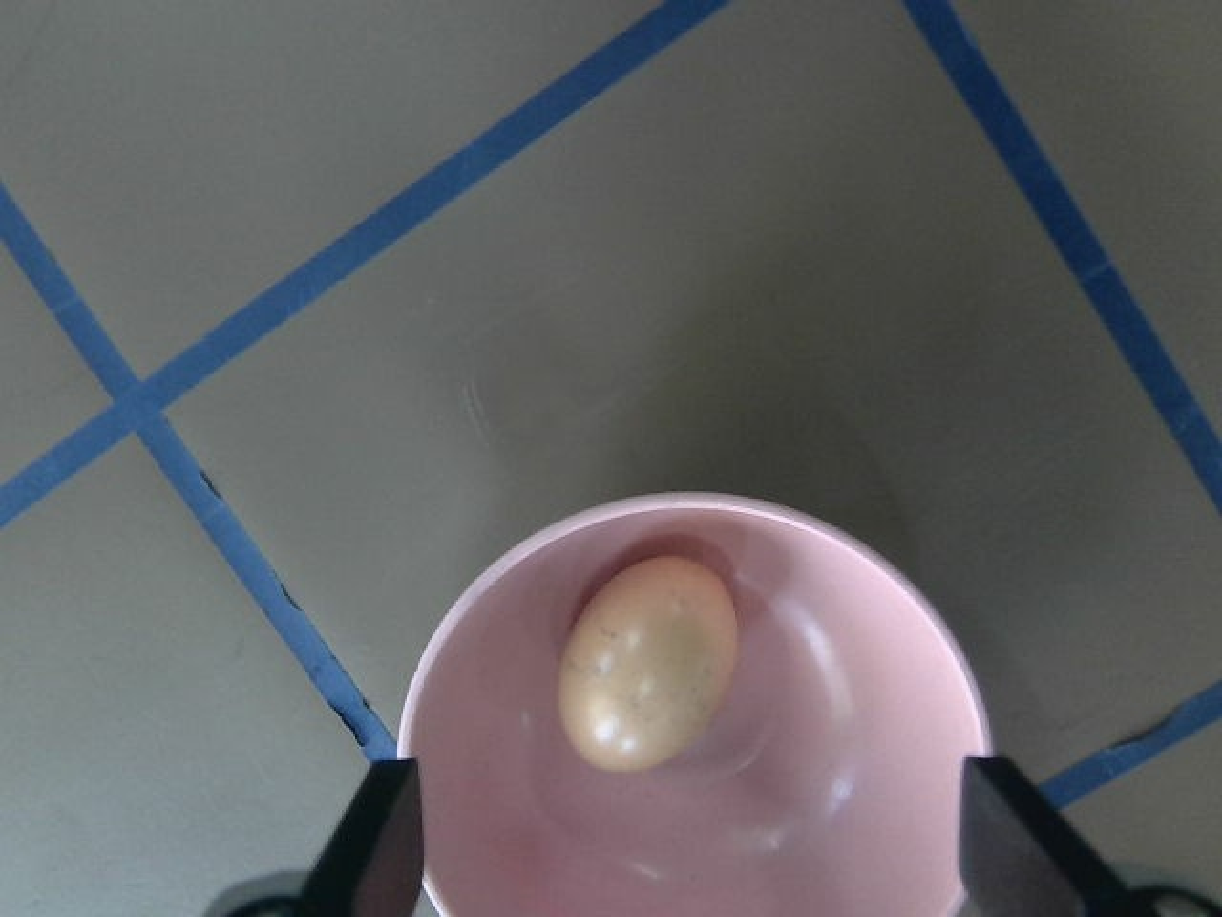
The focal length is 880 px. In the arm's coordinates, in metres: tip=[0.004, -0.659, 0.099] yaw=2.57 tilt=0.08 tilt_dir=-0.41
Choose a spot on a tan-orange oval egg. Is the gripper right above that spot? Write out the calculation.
Tan-orange oval egg: at (650, 661)
Where the gripper would land: (684, 664)
Error right in the image ≈ -0.009 m
Error up in the image ≈ 0.001 m
Image right, in the arm's axes = (cos(yaw), sin(yaw)) = (cos(2.57), sin(2.57)) = (-0.841, 0.541)
Image up, in the arm's axes = (-sin(yaw), cos(yaw)) = (-0.541, -0.841)
Move = error right · image right + error up · image up = -0.009 · (-0.841, 0.541) + 0.001 · (-0.541, -0.841) = (0.007, -0.006) m
Target = tip + move = (0.004, -0.659) + (0.007, -0.006) = (0.011, -0.665) m
Distance to move = √(0.007² + (-0.006)²) = 0.009 m
Lined up (within 0.02 m)? 0.009 < 0.02, so yes
